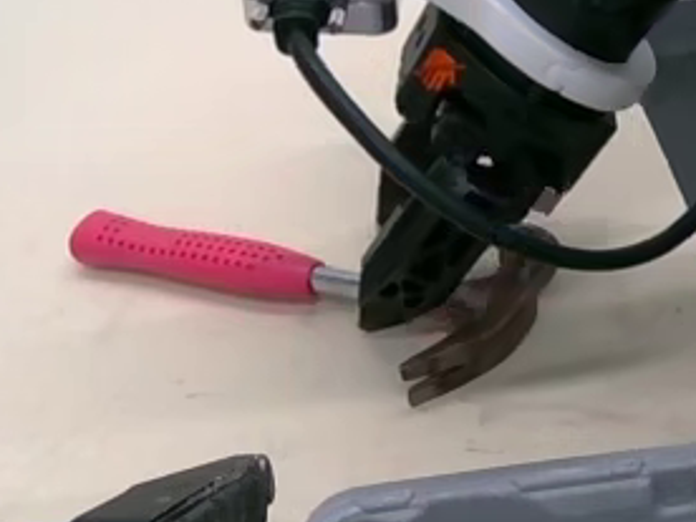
point (619, 291) distance from viewpoint (cm): 33
point (36, 331) distance from viewpoint (cm): 38
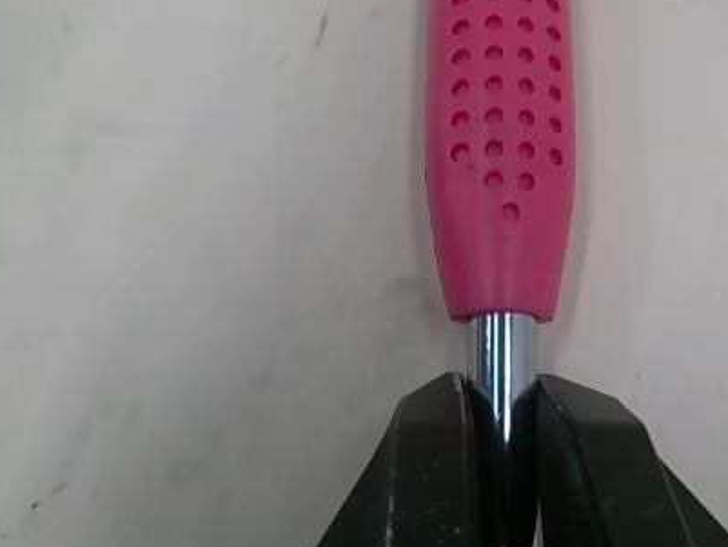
point (126, 513) distance from viewpoint (cm): 11
point (378, 173) distance from viewpoint (cm): 12
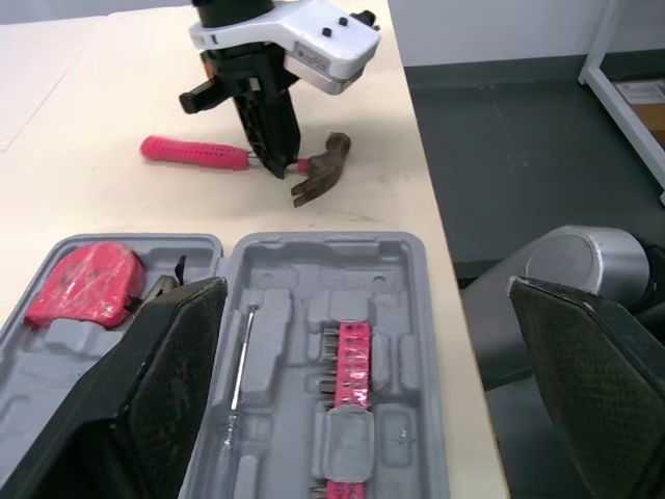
point (628, 362) distance from viewpoint (cm): 6
point (435, 270) distance from viewpoint (cm): 26
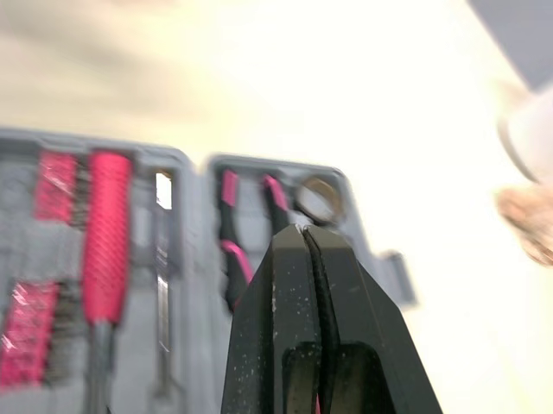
point (90, 275) distance from viewpoint (cm): 17
point (240, 212) distance from viewpoint (cm): 24
